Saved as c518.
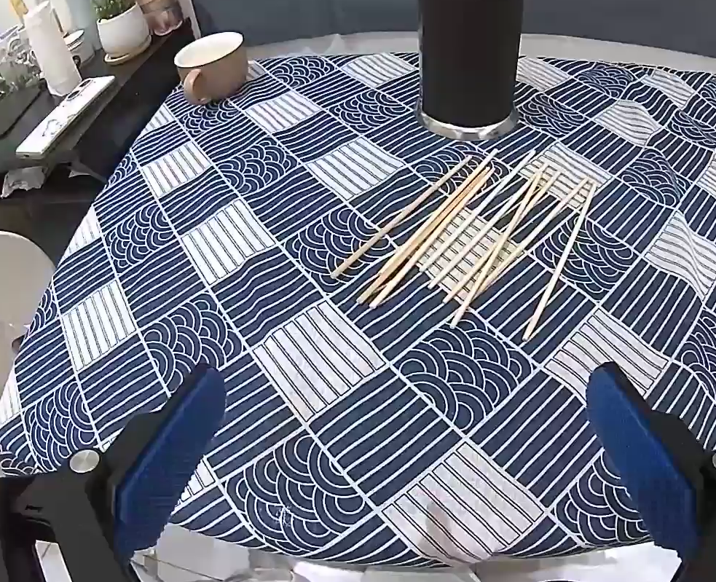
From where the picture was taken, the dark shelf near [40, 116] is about 509 millimetres away.
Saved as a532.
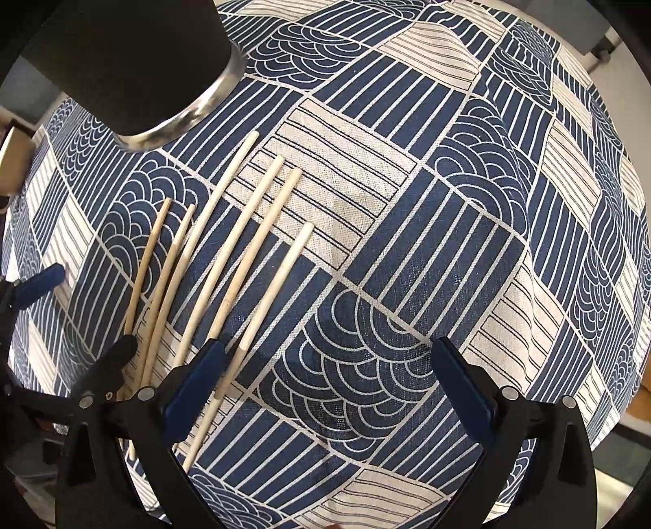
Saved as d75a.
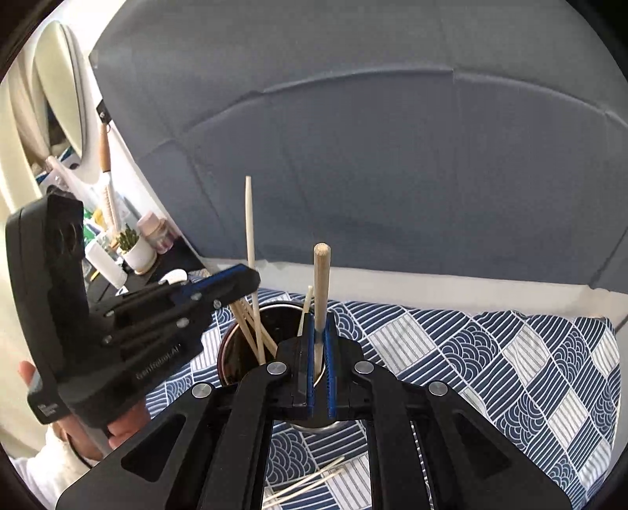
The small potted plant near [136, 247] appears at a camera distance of 465 millimetres.
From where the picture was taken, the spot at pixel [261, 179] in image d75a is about 333 millimetres away.
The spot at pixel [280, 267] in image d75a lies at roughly 501 millimetres from the camera.
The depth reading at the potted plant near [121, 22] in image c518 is 502 millimetres.
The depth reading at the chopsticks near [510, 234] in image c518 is 365 millimetres.
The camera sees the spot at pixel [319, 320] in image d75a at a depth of 108 millimetres.
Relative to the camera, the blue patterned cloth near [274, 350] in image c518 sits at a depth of 328 millimetres.
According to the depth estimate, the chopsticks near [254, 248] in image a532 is 115 millimetres from the camera.
